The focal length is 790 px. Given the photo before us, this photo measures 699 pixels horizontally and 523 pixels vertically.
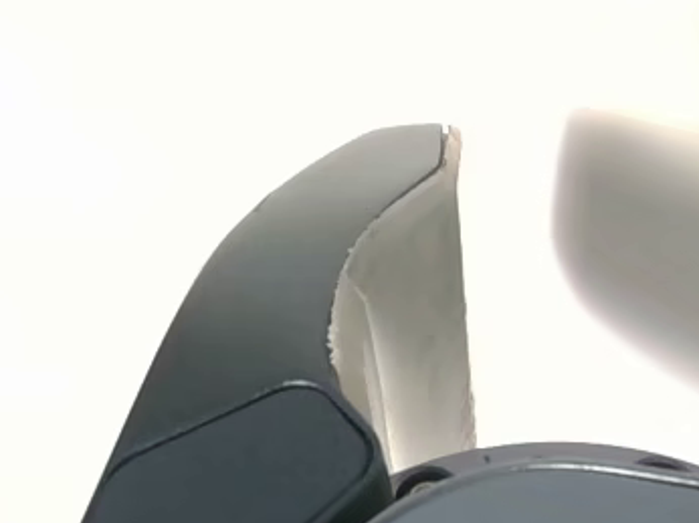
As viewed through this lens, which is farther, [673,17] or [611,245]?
[611,245]

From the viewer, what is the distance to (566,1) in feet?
0.65

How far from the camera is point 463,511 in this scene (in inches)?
2.36

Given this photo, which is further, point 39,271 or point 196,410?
point 39,271

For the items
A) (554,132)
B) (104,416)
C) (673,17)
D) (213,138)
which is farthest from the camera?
(104,416)

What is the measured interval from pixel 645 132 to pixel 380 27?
0.08 m

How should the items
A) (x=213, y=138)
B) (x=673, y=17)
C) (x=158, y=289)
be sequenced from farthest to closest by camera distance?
1. (x=158, y=289)
2. (x=213, y=138)
3. (x=673, y=17)

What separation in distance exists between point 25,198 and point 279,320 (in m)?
0.25

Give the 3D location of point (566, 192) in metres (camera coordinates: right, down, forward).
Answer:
(0.062, -0.019, 0.218)

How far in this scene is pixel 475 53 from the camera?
0.21m

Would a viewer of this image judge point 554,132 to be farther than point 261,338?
Yes

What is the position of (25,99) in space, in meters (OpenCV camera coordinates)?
(-0.112, -0.057, 0.288)

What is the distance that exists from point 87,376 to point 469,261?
17.1 centimetres

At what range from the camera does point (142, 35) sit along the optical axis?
25.7 cm

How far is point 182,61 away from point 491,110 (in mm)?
102

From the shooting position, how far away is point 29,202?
306 millimetres

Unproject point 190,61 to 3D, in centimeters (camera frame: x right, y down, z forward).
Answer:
(-4.9, -6.3, 25.3)

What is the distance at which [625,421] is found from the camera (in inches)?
9.36

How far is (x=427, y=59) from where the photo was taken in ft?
0.72

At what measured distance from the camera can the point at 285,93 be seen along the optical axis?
0.799ft

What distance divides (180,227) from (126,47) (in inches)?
2.45

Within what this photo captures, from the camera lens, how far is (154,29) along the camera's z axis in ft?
0.84
